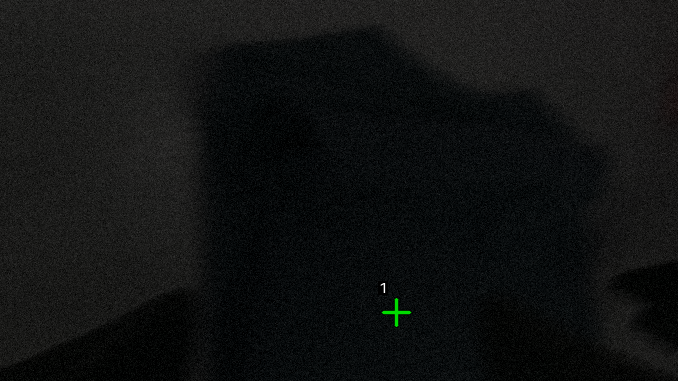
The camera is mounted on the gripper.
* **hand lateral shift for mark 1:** 2.4 cm to the right
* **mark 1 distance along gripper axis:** 5.1 cm
